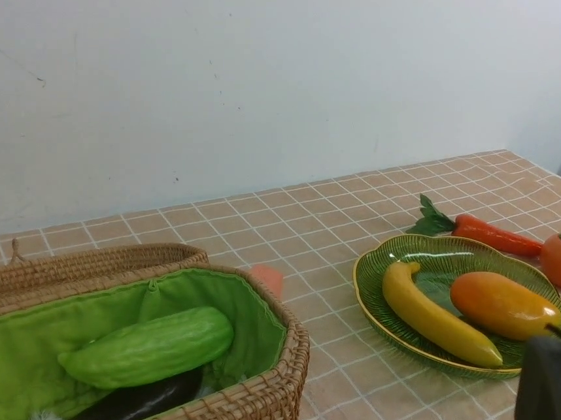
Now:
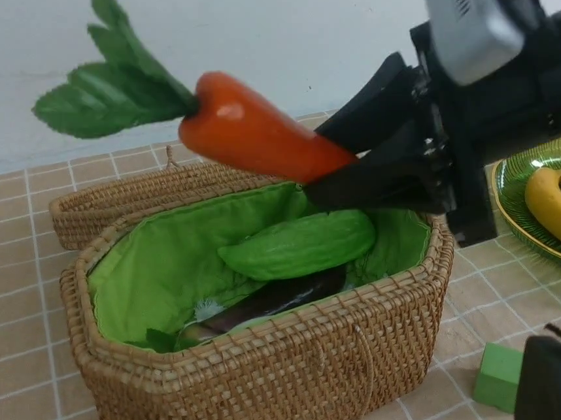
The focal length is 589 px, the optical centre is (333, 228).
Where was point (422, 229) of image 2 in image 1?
[278, 330]
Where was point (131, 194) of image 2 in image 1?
out of view
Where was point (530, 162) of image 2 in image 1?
[388, 257]
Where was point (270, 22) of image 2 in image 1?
[136, 116]
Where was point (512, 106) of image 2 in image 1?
moved
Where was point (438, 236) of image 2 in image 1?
[293, 336]
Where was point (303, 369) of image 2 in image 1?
out of view
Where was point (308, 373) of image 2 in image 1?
out of view
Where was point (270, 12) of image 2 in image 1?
[136, 106]
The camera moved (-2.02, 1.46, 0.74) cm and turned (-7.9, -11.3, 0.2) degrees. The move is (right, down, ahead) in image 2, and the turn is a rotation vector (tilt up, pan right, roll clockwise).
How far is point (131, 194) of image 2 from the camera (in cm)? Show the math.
Match in image 1: out of view, so can't triangulate
Depth by eye: about 58.5 cm
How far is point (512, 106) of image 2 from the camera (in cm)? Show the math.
Match in image 1: it moved, so can't triangulate
Depth by eye: about 26.4 cm
